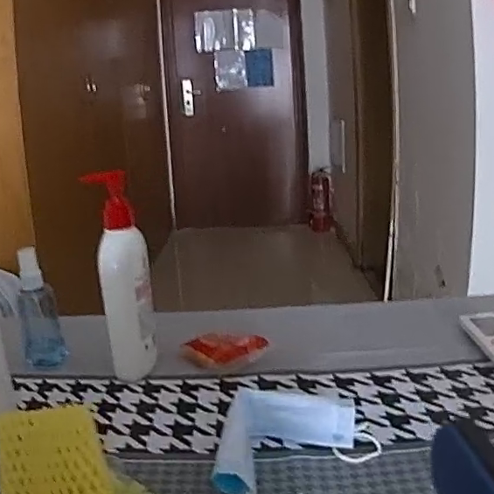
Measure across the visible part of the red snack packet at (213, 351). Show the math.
Real size ≈ 8.5 cm
Edge pixels: (182, 351), (264, 351)
Size in the image = 264 − 182 = 82 px
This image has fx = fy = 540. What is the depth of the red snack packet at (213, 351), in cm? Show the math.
Depth = focal length × real size ÷ size in the image = 540 × 8.5 ÷ 82 = 56.0 cm
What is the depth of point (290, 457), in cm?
38.2
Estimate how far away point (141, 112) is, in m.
3.067
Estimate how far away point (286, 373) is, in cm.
50.8
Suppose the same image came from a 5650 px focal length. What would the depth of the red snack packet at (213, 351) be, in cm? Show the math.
Depth = focal length × real size ÷ size in the image = 5650 × 8.5 ÷ 82 = 585.7 cm
